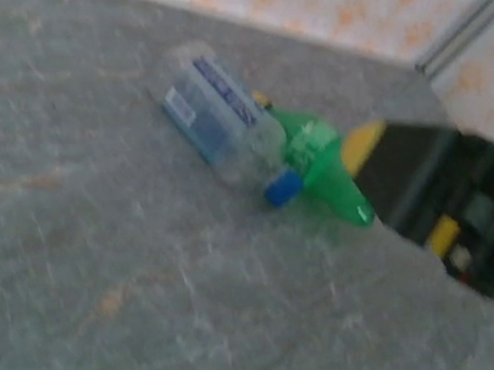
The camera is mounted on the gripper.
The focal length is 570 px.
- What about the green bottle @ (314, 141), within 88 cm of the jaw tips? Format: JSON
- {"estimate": true}
